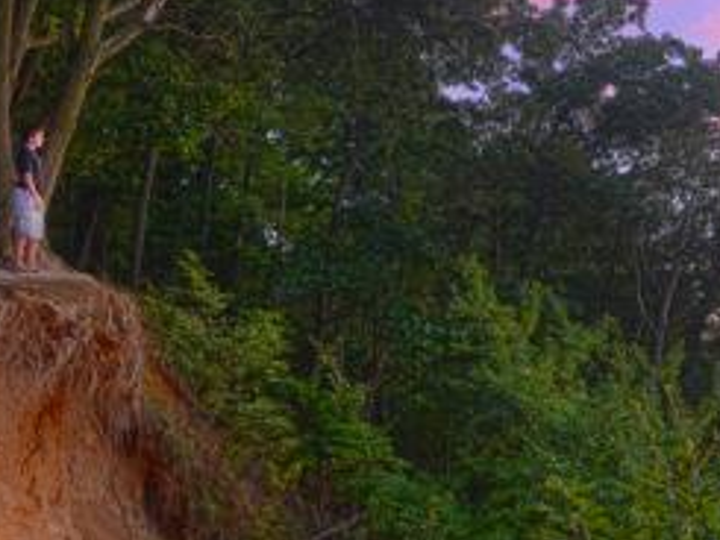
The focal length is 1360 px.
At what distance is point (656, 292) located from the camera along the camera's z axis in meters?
34.5

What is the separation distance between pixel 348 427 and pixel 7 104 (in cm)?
681

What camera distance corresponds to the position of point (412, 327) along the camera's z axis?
24326mm

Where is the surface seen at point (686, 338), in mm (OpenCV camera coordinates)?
(8503, 1774, 34682)

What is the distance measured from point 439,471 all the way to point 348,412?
4.37 metres

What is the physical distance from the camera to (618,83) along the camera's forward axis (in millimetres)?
33344

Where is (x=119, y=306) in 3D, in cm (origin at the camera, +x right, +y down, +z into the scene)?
(-258, 43, 1546)

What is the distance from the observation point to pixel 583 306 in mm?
34053

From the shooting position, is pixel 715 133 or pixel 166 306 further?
pixel 715 133

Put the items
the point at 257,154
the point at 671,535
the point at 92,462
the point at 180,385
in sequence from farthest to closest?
the point at 257,154 → the point at 180,385 → the point at 92,462 → the point at 671,535

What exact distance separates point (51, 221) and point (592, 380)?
13.0 m

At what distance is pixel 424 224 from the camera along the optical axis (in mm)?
27847

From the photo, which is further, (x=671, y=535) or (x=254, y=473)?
(x=254, y=473)

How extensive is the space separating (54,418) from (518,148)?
1960 centimetres

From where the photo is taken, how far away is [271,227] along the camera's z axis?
95.5ft

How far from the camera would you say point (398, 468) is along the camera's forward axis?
66.3 feet

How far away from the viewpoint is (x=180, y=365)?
1901 centimetres

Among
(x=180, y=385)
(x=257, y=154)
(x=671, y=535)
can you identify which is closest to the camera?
(x=671, y=535)

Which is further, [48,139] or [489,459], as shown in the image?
[489,459]

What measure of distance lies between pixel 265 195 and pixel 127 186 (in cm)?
295

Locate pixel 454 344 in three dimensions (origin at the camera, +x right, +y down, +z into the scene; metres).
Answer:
(1.58, 1.25, 22.62)

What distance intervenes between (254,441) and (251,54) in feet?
19.1

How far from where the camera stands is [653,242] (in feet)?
111
